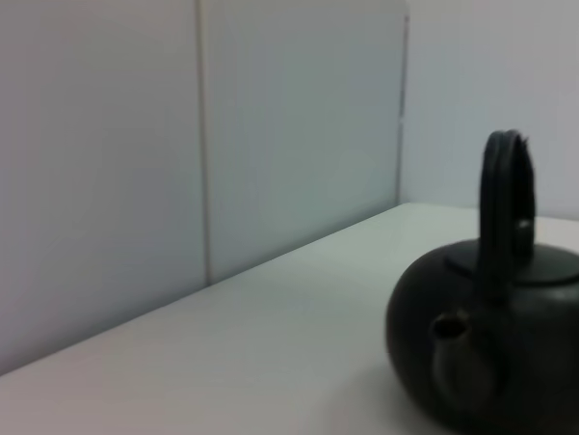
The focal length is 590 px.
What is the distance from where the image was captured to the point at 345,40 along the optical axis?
650mm

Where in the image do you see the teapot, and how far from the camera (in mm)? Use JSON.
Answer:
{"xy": [504, 364], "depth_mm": 270}

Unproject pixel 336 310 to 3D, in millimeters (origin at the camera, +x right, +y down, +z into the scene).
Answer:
(38, 75, 473)

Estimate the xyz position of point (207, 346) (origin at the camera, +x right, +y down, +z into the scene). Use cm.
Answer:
(-5.8, 9.2, 41.6)

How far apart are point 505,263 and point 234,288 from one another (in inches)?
11.40

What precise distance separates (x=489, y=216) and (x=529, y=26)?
499 mm

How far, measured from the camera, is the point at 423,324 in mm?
301

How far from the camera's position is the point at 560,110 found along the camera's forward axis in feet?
2.27

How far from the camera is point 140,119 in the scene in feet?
1.45

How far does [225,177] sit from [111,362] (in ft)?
0.65

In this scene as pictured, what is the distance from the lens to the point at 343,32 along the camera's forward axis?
644 millimetres

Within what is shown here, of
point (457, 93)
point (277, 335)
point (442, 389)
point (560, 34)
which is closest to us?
point (442, 389)

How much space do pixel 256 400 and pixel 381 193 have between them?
1.563ft

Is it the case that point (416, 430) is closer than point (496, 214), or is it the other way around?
point (496, 214)

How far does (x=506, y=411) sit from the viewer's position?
273 millimetres

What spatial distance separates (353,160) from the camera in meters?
0.70

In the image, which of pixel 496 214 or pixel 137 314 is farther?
pixel 137 314

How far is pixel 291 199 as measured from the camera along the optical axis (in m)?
0.61
